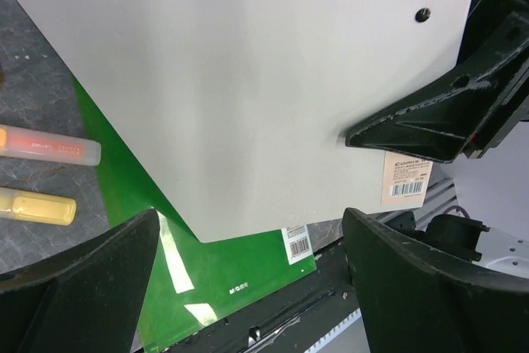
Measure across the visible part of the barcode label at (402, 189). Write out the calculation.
Real span ≈ 3.0 cm
Endpoints: (389, 192), (422, 187)
Span in the image = √((422 − 389)² + (192 − 187)²) = 33 px
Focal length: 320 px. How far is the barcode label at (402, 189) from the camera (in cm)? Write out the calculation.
Distance = focal length × real span / span in the image = 320 × 3.0 / 33 = 29.1 cm
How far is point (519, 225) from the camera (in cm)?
65.4
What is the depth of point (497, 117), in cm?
20.7
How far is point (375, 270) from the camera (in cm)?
11.1
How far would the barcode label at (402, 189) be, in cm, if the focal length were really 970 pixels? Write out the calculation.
Distance = focal length × real span / span in the image = 970 × 3.0 / 33 = 88.2 cm
